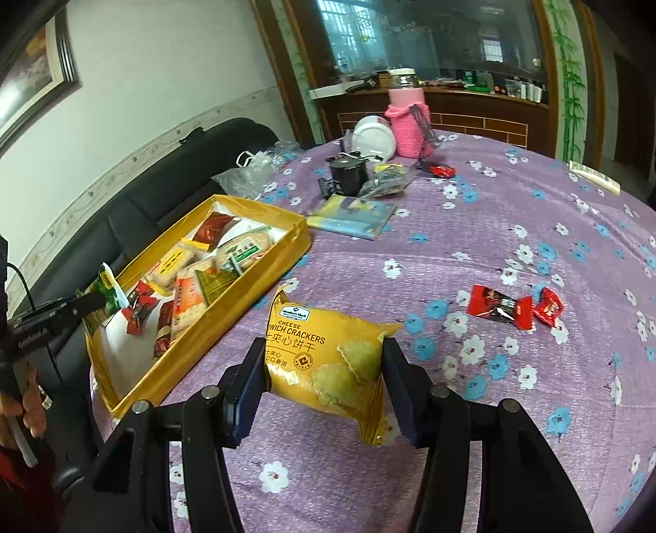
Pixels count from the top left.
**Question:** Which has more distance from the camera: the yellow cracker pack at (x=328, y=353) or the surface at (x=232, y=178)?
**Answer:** the surface at (x=232, y=178)

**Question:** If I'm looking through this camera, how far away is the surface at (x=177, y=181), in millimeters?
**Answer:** 970 millimeters

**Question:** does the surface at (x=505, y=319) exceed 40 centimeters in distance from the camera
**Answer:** no

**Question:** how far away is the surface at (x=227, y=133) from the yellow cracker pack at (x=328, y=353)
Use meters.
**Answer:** 1.384 meters

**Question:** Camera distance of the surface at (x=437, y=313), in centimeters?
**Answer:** 20.6 centimeters

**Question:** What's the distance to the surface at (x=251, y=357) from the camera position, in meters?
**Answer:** 0.097 meters

